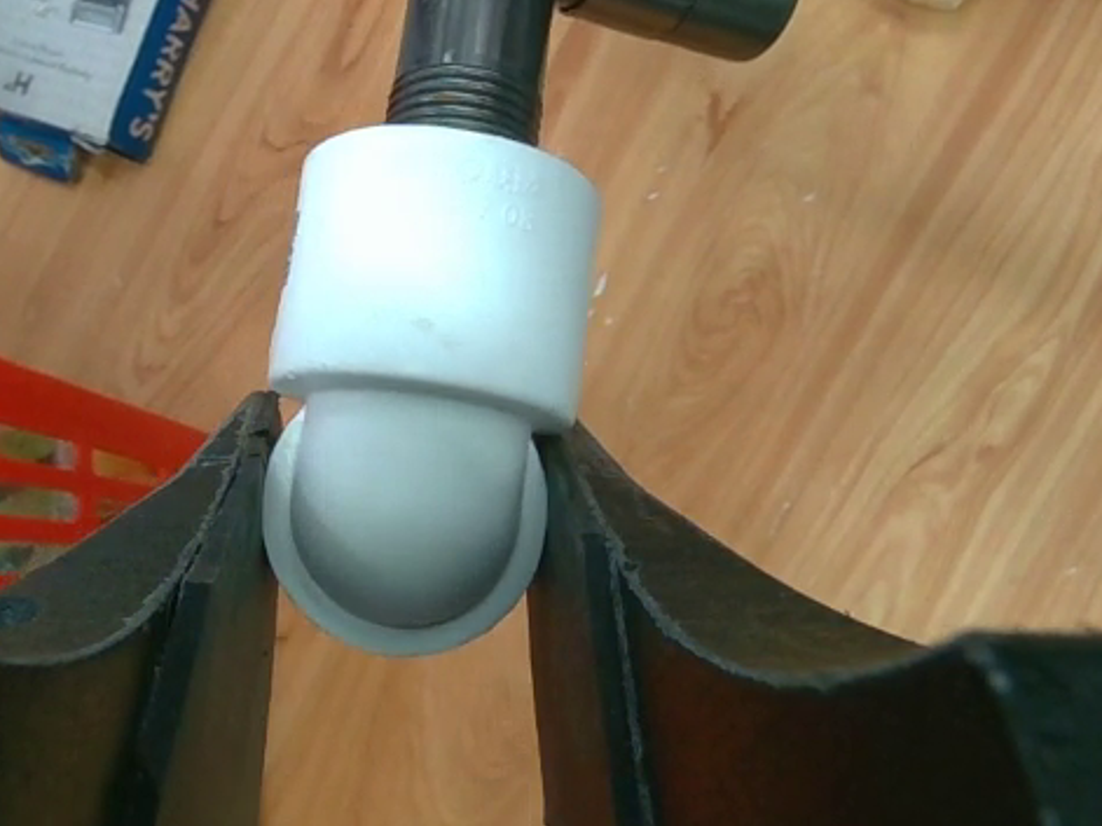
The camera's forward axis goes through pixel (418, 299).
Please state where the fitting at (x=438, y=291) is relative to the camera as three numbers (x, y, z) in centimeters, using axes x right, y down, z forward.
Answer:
(0.2, -0.1, 10.7)
